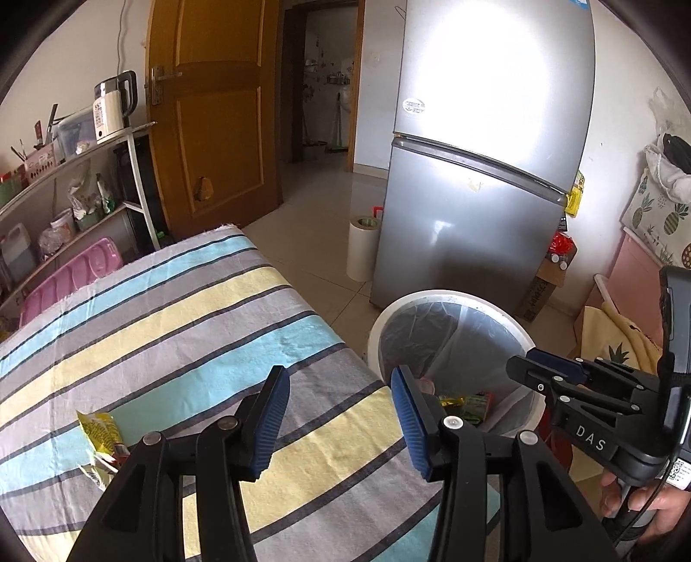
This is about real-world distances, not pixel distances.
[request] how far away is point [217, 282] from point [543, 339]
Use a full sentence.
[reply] A straight line from point [543, 339] to point [217, 282] would be 121.9 centimetres long.
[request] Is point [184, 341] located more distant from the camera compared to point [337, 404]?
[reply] yes
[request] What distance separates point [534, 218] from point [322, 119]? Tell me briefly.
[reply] The straight-line distance between point [534, 218] and point [322, 119] is 330.3 centimetres.
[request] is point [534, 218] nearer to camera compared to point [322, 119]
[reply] yes
